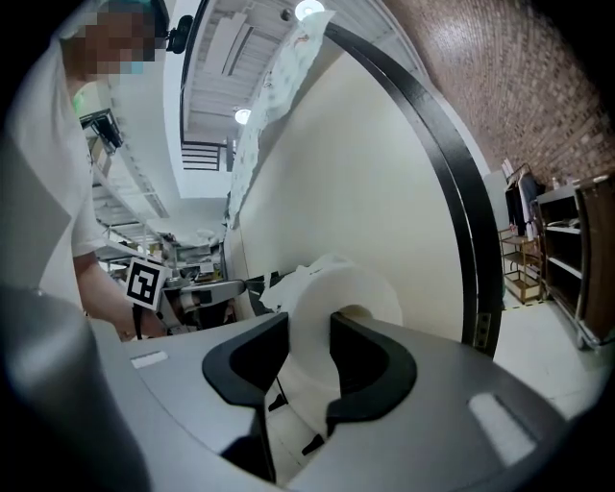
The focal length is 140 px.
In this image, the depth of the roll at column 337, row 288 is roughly 102 millimetres.
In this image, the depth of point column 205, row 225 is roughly 3043 millimetres.
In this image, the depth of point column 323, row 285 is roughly 102 millimetres.
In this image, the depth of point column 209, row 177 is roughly 2384 millimetres.
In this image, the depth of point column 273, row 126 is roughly 335 millimetres.
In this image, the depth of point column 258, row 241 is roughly 553 millimetres.
